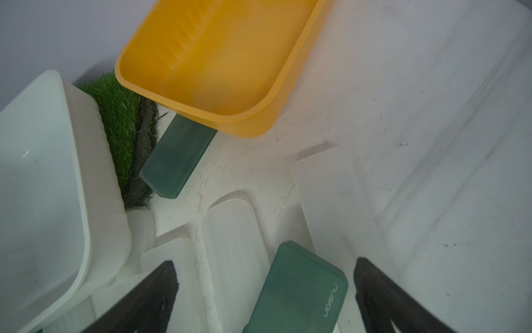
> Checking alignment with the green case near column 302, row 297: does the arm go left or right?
right
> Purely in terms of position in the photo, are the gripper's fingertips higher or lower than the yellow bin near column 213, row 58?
lower
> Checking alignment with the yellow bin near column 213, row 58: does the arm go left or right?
left
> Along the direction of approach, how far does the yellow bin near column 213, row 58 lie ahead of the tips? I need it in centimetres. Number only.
31.2
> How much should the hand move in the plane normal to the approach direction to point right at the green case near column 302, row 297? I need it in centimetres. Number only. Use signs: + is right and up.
[3.7, -9.8]
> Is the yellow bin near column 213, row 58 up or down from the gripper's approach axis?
up
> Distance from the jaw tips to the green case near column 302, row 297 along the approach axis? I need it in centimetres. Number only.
4.3
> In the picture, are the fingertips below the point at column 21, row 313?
no
